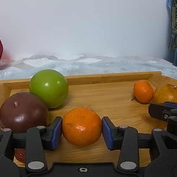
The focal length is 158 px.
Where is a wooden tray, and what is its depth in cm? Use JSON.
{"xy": [104, 78], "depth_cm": 32.1}
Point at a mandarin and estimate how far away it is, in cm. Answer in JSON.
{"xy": [82, 127], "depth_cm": 13.5}
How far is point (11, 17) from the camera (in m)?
0.485
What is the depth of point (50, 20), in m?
0.527
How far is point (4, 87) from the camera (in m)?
0.264
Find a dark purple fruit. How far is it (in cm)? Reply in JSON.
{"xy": [23, 113], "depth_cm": 16.7}
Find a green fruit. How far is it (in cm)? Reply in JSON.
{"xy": [48, 87], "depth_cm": 21.4}
